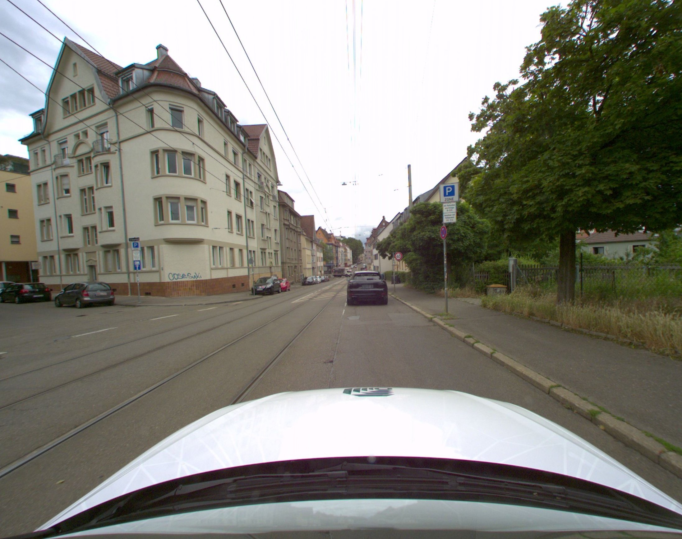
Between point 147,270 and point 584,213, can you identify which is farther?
point 147,270

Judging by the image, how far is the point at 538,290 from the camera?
1045 centimetres

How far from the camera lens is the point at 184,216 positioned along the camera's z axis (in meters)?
22.5

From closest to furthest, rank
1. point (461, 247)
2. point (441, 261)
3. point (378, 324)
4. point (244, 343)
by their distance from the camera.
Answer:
1. point (244, 343)
2. point (378, 324)
3. point (461, 247)
4. point (441, 261)

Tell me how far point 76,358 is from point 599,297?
1256 cm

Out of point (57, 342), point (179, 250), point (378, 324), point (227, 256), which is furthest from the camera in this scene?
point (227, 256)

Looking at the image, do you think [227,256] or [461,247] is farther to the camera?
[227,256]

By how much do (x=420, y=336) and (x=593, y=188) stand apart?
4415mm

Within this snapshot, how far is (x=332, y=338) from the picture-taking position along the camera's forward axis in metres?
7.04

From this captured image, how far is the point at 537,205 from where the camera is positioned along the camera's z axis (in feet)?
18.1

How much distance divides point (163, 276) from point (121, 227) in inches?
231

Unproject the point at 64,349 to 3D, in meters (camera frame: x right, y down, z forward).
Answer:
(-6.85, 1.98, 8.07)

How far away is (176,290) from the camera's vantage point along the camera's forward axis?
22.7 metres

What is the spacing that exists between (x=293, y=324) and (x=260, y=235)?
2890 cm

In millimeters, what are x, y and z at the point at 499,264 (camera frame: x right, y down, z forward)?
(8060, -239, 14663)

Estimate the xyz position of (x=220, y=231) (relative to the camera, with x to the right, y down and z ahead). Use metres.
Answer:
(-10.08, -3.19, 26.52)

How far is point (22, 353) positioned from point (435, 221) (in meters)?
15.7

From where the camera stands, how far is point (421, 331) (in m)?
7.81

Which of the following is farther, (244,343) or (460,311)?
(460,311)

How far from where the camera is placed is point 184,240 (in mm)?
22745

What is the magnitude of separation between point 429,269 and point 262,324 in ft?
37.2

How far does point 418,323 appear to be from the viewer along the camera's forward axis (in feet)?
28.8

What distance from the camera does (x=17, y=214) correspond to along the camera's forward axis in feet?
119
